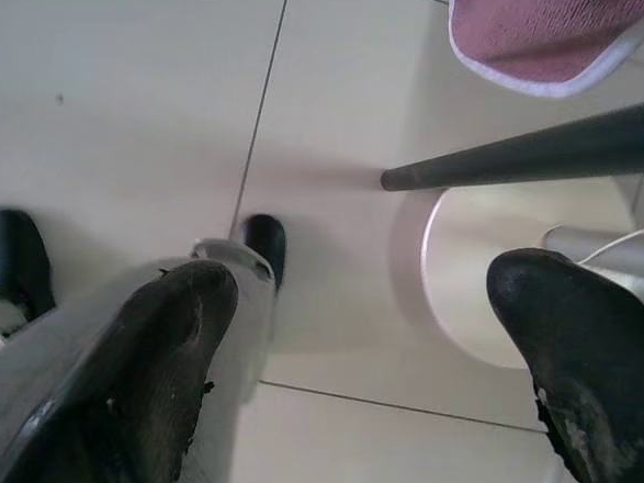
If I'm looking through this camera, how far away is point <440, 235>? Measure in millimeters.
664

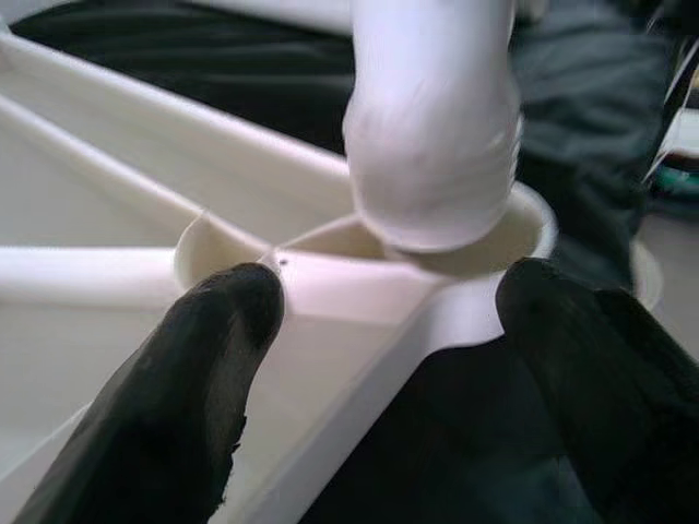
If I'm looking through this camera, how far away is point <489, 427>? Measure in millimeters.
126

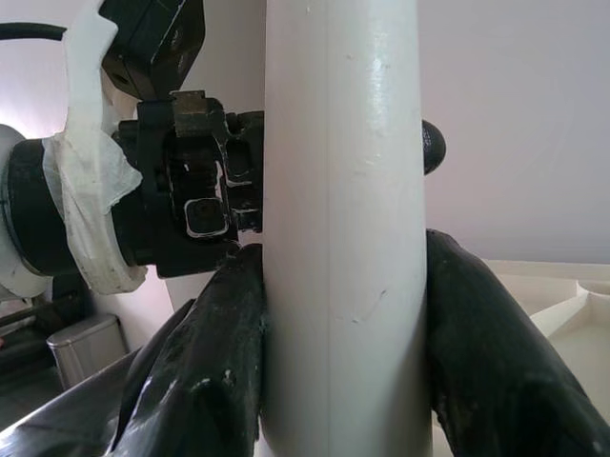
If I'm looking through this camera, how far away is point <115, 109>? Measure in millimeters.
114

